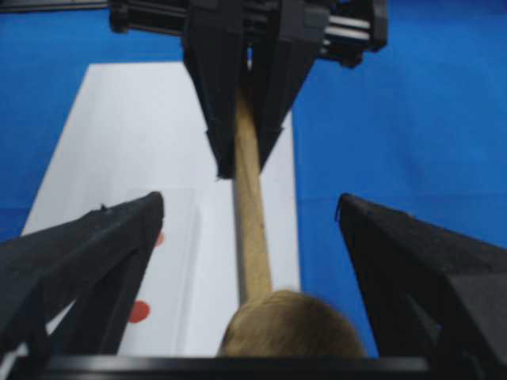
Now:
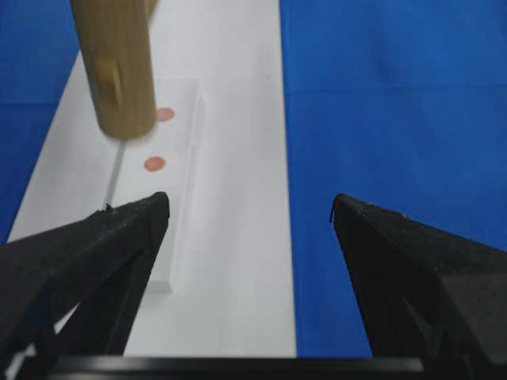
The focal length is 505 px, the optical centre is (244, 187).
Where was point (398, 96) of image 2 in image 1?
[435, 205]
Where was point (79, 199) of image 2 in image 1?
hidden
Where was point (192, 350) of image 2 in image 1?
out of view
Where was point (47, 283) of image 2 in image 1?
on the gripper
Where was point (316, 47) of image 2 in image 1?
[335, 138]
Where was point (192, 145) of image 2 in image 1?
[188, 279]
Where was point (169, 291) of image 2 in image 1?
out of view
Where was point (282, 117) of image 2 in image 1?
[297, 235]
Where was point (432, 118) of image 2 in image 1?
[478, 237]
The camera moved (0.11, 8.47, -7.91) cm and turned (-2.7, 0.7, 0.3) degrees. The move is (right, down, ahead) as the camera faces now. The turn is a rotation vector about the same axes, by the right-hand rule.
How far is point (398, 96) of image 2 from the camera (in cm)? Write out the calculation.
Same point in image 1: (435, 205)
Lens distortion: small
Without the rotation = (435, 205) rotated by (2.7, -0.7, -0.3) degrees = (428, 180)
Shift in y = 180 − 96 = 84 px
Pixels from centre = 180 − 187 = -7 px
Depth = (focal length × move down − pixels from centre × move ahead) ÷ shift = (505 × 8.47 − (-7) × (-7.91)) ÷ 84 = (4277.35 − 55.37) ÷ 84 = 4221.98 ÷ 84 = 50.3 cm
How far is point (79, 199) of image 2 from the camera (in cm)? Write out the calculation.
Same point in image 1: hidden, so can't triangulate
Depth by eye ≈ 42.0 cm
